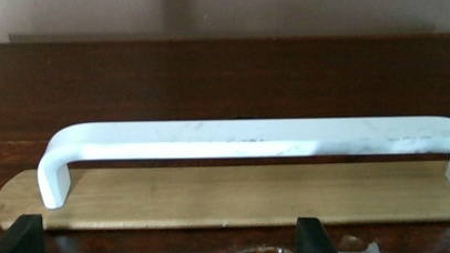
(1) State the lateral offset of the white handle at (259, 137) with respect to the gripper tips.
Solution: right 33 millimeters
